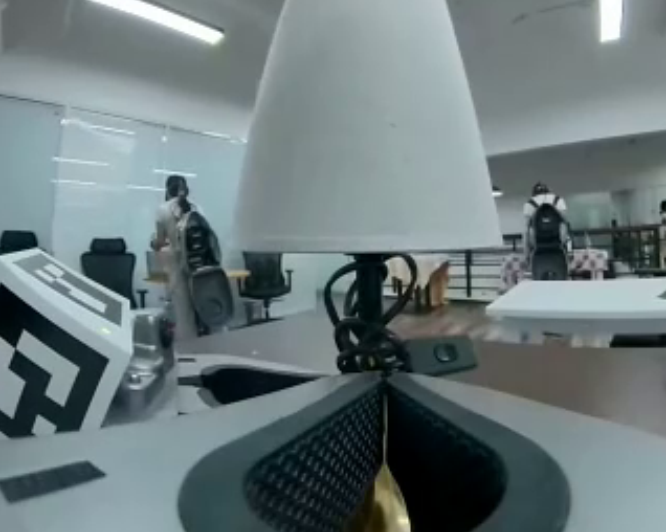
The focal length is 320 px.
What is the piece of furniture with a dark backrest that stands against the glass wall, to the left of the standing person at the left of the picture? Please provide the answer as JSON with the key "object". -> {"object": "office chair"}
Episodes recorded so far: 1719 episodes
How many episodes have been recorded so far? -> 1719 episodes
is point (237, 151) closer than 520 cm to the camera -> yes
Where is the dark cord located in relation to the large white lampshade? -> The dark cord is bundled around the stem beneath the lampshade.
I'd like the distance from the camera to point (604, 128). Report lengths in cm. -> 271 cm
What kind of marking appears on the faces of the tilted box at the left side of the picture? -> The box bears a bold black-and-white geometric pattern resembling a fiducial marker.
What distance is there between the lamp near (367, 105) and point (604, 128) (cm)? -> 440 cm
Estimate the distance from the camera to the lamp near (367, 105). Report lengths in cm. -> 12 cm
